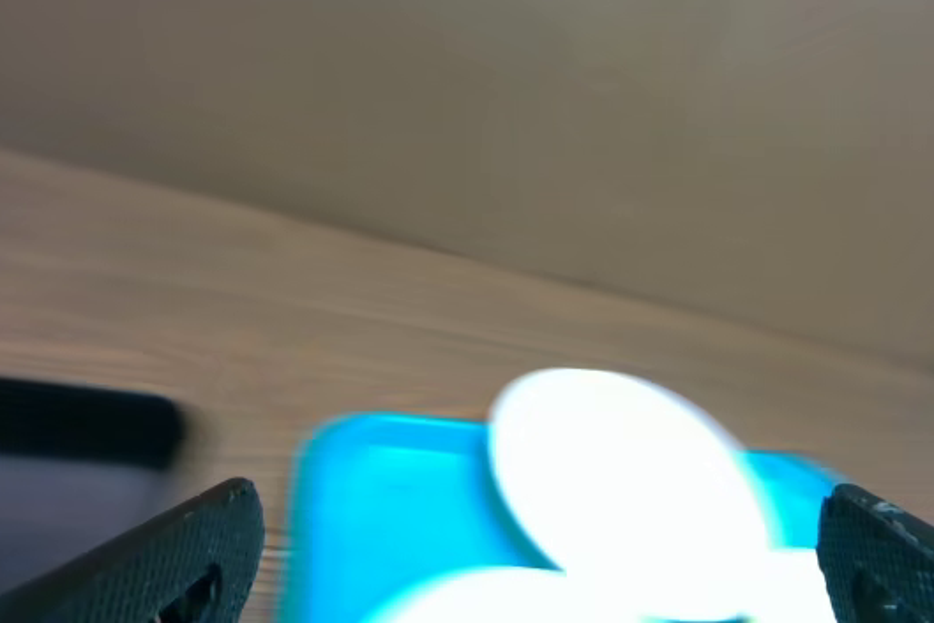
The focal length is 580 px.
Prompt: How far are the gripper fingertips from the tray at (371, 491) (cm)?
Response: The tray at (371, 491) lies roughly 25 centimeters from the fingertips.

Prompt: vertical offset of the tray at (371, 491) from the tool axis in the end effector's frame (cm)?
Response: The up/down offset of the tray at (371, 491) from the tool axis, in the end effector's frame, is 16 centimeters down.

